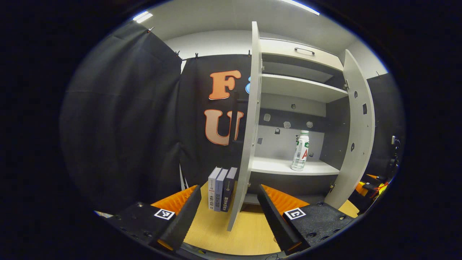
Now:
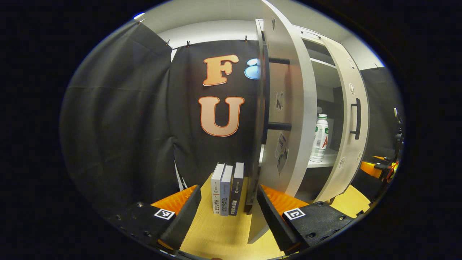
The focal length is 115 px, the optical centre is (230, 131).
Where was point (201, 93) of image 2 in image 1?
[207, 106]
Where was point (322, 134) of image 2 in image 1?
[302, 147]
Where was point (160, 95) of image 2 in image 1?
[171, 105]
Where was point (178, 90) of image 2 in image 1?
[186, 101]
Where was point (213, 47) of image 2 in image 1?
[219, 61]
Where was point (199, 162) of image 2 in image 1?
[201, 166]
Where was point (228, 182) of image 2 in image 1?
[222, 181]
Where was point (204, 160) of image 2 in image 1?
[205, 165]
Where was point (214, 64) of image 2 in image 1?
[219, 79]
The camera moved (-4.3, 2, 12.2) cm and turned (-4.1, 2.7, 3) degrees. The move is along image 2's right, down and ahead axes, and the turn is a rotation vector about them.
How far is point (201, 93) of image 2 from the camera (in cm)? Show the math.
Same point in image 1: (207, 106)
Lens distortion: too large to triangulate
Depth by eye ≈ 83.9 cm
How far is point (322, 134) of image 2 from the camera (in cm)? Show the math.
Same point in image 1: (302, 147)
Lens distortion: too large to triangulate
Depth by eye ≈ 32.2 cm
